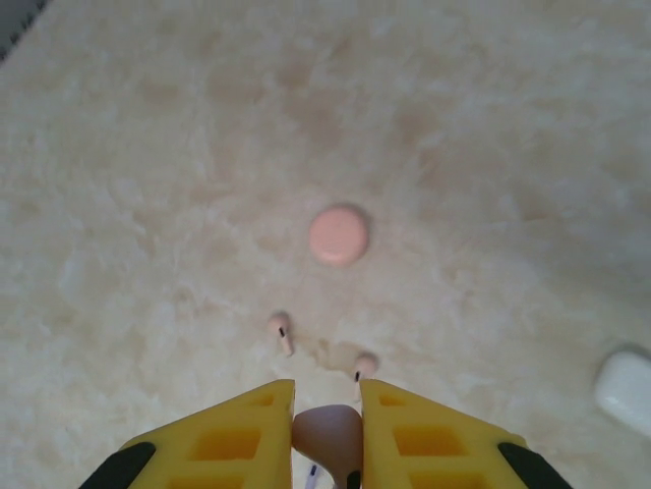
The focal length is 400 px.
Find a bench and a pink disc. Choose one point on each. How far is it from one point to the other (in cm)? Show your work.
Bench: pixel (153, 153), depth ≈ 40.1 cm
Pink disc: pixel (339, 234), depth ≈ 32.5 cm
Offset in the image plane ≈ 20.3 cm
Depth offset = 40.1 - 32.5 = 7.6 cm
Straight-line distance = √(offset in the image plane² + depth offset²) = √(20.3² + 7.6²) = 21.7 cm
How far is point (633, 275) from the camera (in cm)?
29.9
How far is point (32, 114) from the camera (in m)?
0.443
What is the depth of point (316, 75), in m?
0.398
